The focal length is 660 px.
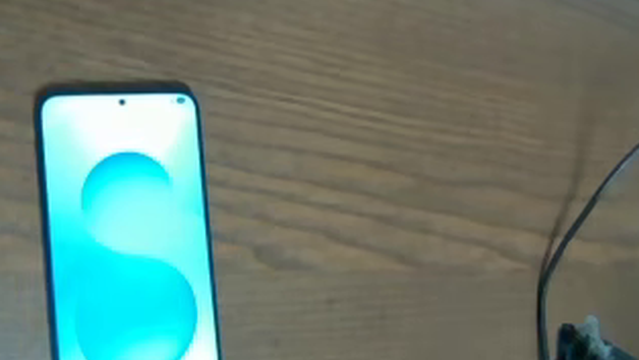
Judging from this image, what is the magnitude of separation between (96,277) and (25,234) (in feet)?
0.115

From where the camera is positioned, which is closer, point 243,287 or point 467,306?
point 243,287

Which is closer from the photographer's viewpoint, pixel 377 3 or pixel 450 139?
pixel 377 3

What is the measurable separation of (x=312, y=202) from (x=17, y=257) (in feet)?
0.495

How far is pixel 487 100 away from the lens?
1.445ft

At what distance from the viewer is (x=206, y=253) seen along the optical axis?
314 millimetres

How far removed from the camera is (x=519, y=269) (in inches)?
17.57

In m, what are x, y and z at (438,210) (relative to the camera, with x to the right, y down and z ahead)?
(0.071, 0.018, 0.409)

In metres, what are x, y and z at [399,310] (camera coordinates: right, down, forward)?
(0.045, 0.074, 0.387)

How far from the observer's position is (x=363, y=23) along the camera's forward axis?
1.267 ft

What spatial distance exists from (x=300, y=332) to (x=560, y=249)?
8.52 inches

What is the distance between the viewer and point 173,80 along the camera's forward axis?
31.7 centimetres

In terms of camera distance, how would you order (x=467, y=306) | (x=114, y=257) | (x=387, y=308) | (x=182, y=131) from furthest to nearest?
(x=467, y=306)
(x=387, y=308)
(x=182, y=131)
(x=114, y=257)

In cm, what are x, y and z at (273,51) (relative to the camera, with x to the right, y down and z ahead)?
(-2.5, -6.9, 35.0)

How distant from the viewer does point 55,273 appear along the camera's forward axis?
0.275m

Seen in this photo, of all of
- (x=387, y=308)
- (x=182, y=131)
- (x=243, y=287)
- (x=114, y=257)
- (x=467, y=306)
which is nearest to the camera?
(x=114, y=257)

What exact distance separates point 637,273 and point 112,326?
0.405 m

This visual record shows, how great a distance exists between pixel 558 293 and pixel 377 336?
15.8 cm

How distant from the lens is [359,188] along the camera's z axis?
0.377m

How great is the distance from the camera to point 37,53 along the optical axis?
0.281 meters

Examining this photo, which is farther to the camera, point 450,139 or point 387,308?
point 450,139

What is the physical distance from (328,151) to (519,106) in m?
0.164

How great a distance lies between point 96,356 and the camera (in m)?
0.282
